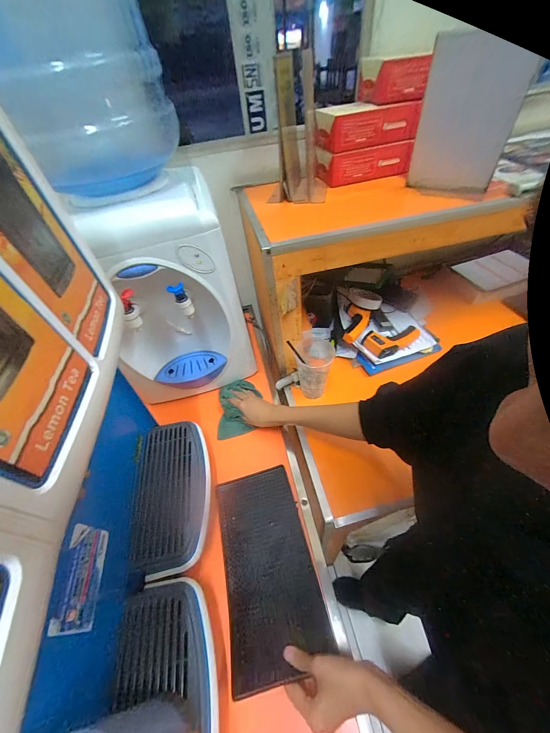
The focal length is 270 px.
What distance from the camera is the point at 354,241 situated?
0.489m

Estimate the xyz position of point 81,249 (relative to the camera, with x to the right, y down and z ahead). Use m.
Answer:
(-0.209, -0.127, 0.296)

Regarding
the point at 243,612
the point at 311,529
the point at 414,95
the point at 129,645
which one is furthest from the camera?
the point at 414,95

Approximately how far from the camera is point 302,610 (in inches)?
17.04

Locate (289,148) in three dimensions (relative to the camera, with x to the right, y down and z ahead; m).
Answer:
(0.036, -0.522, 0.655)

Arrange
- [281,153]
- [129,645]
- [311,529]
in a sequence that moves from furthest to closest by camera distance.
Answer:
[281,153]
[311,529]
[129,645]

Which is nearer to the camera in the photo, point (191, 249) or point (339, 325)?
point (191, 249)

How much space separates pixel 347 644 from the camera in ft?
1.286

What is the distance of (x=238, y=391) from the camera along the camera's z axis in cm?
68.6

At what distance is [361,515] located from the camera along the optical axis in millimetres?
505

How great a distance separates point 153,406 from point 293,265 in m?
0.496

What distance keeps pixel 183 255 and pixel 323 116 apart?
1.423 feet

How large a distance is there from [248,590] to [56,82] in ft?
2.648

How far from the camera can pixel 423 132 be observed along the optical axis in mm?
518

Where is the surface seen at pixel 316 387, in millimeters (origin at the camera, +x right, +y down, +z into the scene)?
(97, 49, 637)

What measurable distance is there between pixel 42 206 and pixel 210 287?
27.4 cm

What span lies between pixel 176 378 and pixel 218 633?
1.532 ft

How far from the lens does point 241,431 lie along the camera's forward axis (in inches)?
25.17

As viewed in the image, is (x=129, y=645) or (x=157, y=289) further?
(x=157, y=289)

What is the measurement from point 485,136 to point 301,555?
34.65 inches

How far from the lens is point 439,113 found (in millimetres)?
501

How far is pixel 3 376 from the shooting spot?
0.175 m

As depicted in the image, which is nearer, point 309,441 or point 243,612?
point 243,612
